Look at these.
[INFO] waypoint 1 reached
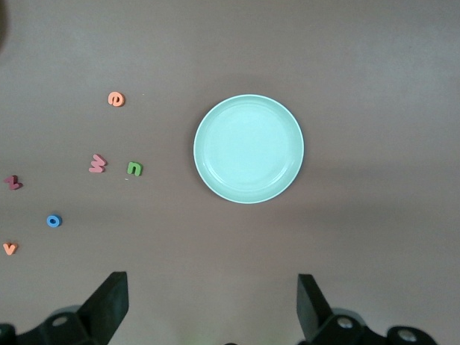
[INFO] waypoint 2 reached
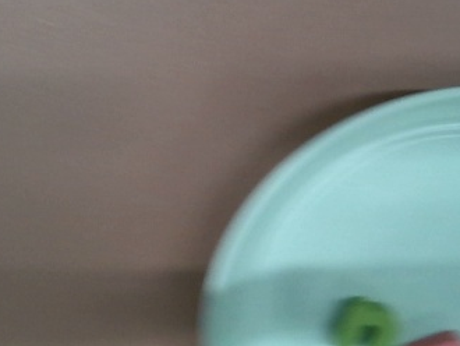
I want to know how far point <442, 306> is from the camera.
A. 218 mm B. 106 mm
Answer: A.
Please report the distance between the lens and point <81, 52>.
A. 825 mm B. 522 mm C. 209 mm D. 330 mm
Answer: C.
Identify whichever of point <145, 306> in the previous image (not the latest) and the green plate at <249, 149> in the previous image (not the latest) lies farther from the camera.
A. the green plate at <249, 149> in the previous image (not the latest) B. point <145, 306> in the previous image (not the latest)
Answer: B.
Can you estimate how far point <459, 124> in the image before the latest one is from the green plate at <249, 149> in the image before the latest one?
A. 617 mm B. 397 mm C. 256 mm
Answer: B.
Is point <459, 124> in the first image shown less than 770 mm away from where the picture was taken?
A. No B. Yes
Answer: B.
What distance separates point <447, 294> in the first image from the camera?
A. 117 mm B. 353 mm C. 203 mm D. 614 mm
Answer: D.
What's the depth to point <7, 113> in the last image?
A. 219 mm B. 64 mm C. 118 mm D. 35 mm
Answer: A.
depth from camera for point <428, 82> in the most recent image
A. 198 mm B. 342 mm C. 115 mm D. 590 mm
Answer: A.
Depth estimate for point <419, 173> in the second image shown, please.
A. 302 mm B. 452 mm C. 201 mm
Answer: C.
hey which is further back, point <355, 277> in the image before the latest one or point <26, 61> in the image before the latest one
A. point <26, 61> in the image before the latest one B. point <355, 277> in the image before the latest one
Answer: B.
